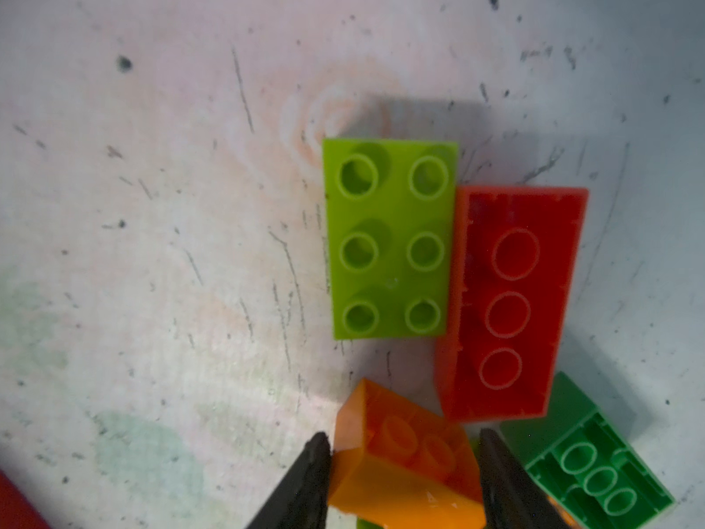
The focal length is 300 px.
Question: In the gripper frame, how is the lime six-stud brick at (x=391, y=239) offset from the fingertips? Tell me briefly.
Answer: It's 0.2 cm left, 6.2 cm up and 0.7 cm forward.

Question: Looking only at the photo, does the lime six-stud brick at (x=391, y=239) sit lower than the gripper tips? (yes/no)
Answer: No.

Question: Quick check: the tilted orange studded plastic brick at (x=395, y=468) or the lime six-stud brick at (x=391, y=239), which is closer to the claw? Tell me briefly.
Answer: Pretty sure it's the tilted orange studded plastic brick.

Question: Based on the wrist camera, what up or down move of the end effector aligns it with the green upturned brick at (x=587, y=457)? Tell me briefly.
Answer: Moving 1.2 cm down aligns it.

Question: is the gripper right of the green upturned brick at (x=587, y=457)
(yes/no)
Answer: No.

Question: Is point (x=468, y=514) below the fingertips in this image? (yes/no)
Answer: Yes.

